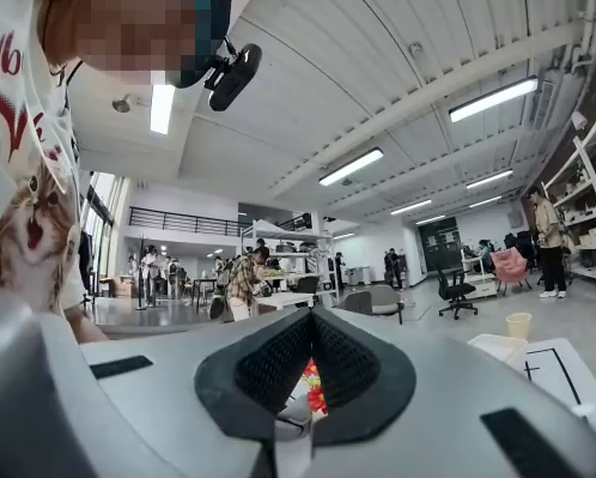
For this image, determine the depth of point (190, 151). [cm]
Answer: 249.3 cm
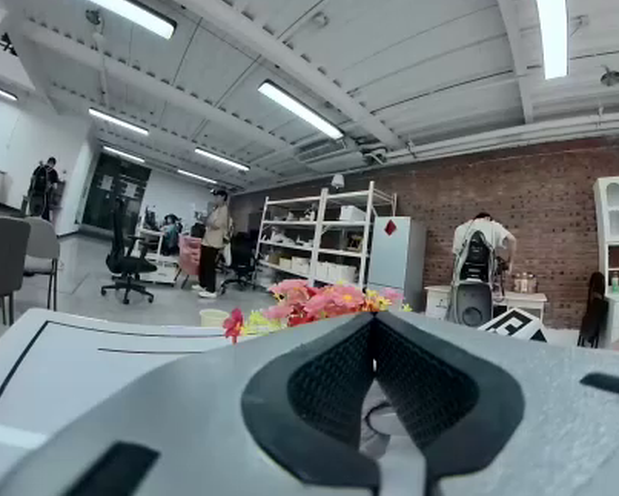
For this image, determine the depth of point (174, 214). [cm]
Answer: 577.8 cm
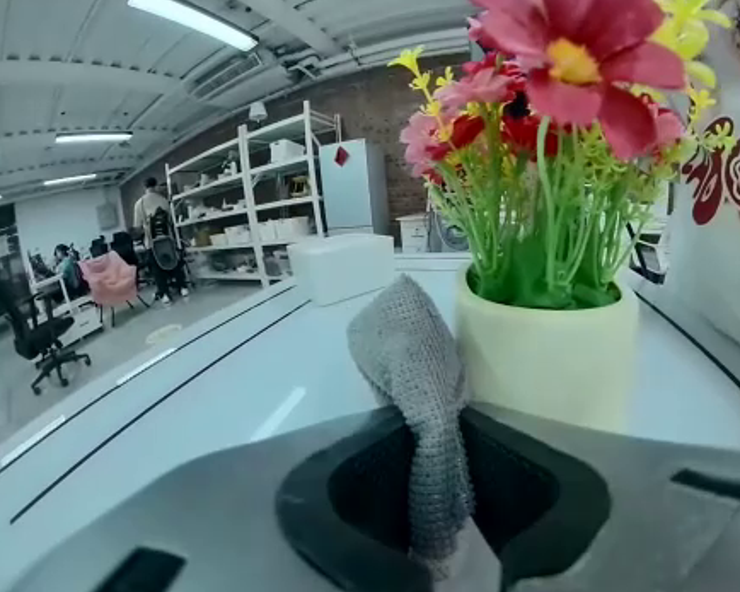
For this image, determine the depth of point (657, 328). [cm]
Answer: 16.2 cm
